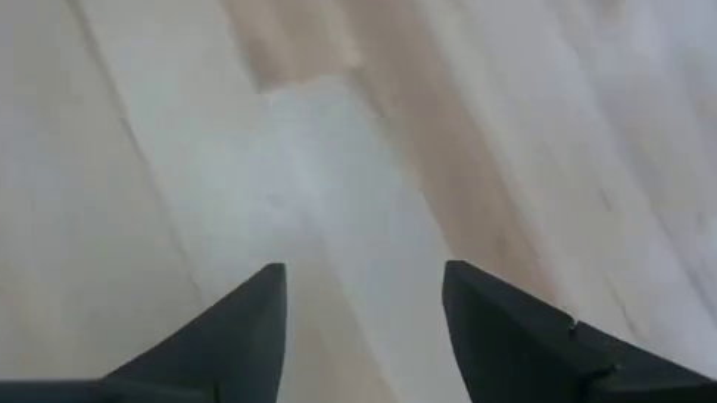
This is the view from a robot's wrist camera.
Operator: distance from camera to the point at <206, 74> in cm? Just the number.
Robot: 15.6
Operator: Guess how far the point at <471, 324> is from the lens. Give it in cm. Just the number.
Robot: 9.3
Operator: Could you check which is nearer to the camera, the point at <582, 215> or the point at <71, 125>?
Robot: point at <71, 125>
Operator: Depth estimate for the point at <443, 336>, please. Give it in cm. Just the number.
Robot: 17.1
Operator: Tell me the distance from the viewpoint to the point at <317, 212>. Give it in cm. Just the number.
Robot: 16.1
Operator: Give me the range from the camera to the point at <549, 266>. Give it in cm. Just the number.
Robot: 19.7
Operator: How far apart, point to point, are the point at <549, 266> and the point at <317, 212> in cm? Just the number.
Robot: 9.9
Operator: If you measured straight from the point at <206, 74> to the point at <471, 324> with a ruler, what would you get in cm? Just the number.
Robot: 11.6
